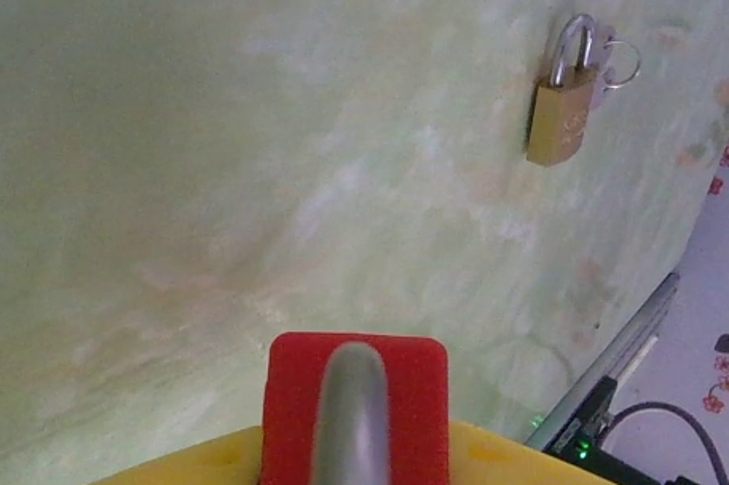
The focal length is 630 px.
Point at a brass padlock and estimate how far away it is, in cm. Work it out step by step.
Position in the image: (563, 93)
Edges: (548, 164), (581, 15)
Apparent size = √((581 - 548)² + (164 - 15)²) = 153 px
Physical size ≈ 4.3 cm
Distance = focal length × physical size / apparent size = 630 × 4.3 / 153 = 17.7 cm
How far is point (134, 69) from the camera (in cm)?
8.0
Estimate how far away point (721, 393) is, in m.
0.677
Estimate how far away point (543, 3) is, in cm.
16.5
